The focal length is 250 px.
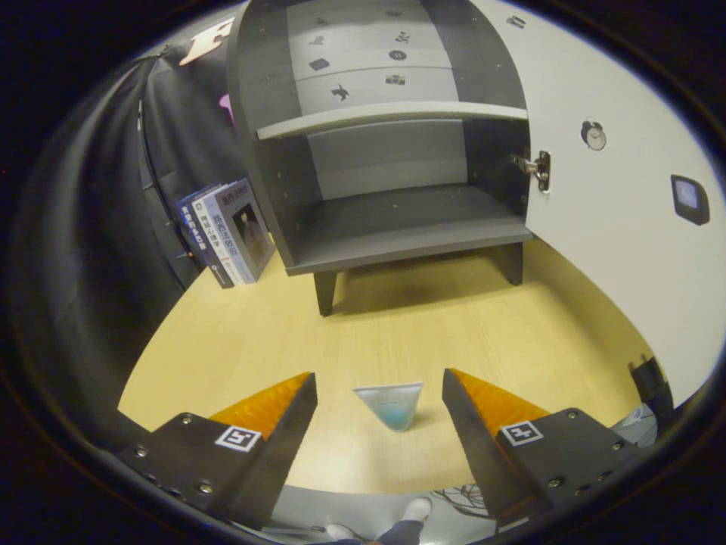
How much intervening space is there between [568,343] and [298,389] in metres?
0.360

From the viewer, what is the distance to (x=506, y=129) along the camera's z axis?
26.4 centimetres

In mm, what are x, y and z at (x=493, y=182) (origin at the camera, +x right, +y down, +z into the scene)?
(233, -192, 378)

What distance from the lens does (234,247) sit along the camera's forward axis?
1.557 ft

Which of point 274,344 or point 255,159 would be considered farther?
point 274,344

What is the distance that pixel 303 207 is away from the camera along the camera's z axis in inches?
15.22

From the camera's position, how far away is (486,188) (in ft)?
1.353

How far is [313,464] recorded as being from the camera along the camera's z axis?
193 millimetres

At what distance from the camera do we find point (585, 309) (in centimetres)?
28.7

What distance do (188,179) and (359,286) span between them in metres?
0.654

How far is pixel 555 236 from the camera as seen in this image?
0.228 meters

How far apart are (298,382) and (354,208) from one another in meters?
0.387

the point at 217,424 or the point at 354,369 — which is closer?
the point at 217,424

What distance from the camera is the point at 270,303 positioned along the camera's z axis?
46.2 cm

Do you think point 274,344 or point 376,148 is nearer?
point 274,344

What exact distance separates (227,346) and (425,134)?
0.612 metres

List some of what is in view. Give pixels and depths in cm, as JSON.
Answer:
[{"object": "pale wooden tabletop", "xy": [382, 325], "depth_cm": 36.5}, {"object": "dark grey cabinet", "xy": [382, 151], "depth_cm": 46.3}]

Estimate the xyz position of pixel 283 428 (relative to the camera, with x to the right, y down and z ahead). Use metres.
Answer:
(-0.036, 0.075, 0.082)
